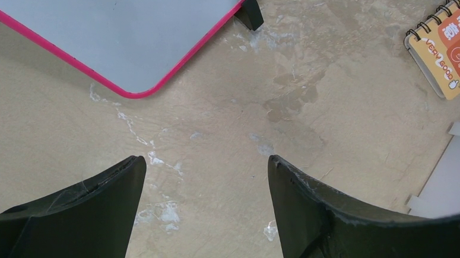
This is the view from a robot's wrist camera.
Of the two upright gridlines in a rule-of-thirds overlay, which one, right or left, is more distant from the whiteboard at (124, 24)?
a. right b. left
a.
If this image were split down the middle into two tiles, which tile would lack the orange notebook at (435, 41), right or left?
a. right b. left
b.
